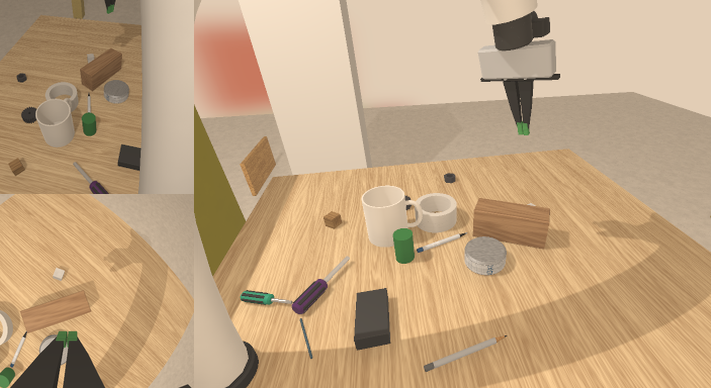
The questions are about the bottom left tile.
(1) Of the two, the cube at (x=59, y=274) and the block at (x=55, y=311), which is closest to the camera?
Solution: The block.
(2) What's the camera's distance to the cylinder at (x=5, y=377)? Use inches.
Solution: Roughly 10.6in.
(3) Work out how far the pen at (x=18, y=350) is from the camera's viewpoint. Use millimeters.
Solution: Roughly 336mm.
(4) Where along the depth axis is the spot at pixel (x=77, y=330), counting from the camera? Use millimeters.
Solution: Roughly 399mm.
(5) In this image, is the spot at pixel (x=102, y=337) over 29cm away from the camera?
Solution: Yes.
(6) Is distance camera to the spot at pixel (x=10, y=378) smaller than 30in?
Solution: Yes.
